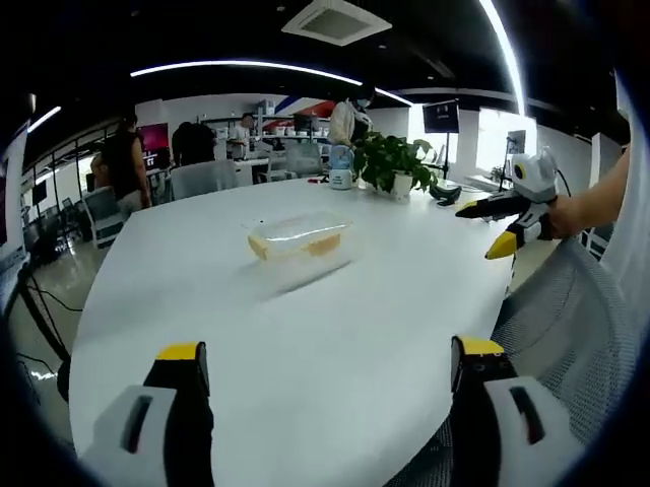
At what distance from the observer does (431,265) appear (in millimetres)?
402

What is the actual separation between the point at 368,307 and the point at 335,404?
0.505ft

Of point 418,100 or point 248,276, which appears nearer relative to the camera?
point 248,276

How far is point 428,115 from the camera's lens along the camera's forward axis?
6.428ft

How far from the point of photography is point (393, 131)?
18.765 feet

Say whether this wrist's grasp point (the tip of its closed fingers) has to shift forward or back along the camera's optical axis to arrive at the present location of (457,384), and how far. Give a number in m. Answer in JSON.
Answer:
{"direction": "back", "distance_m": 0.059}

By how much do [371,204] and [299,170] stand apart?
184.8 cm

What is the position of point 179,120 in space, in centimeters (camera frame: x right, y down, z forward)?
(-314.9, -258.0, 312.4)

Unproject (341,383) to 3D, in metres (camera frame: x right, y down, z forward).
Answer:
(0.013, 0.145, 0.189)

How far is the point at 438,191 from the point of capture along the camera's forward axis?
0.940m

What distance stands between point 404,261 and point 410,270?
35 mm

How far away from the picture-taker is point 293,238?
0.315m

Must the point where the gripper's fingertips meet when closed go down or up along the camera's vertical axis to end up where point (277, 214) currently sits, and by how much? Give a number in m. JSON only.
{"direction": "up", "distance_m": 0.139}

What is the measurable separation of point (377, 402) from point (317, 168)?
8.605 ft

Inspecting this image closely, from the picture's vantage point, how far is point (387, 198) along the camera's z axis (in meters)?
0.875

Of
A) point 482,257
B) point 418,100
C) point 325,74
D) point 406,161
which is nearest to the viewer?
point 482,257

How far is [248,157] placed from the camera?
3.450 meters

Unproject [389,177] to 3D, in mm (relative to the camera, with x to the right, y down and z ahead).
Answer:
(238, -261, 800)

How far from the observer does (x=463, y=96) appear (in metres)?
3.686

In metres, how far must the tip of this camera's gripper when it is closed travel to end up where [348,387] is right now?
0.117

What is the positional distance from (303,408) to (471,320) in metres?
0.263

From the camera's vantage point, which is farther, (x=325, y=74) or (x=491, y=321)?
(x=325, y=74)

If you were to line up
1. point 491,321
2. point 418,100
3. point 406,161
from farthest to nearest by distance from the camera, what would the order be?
1. point 418,100
2. point 406,161
3. point 491,321

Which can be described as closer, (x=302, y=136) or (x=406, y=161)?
(x=406, y=161)

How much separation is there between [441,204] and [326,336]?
789 mm

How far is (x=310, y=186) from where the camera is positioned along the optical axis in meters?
1.068

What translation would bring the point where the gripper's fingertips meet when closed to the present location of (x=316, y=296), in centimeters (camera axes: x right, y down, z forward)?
(-1.7, 3.1, 19.3)
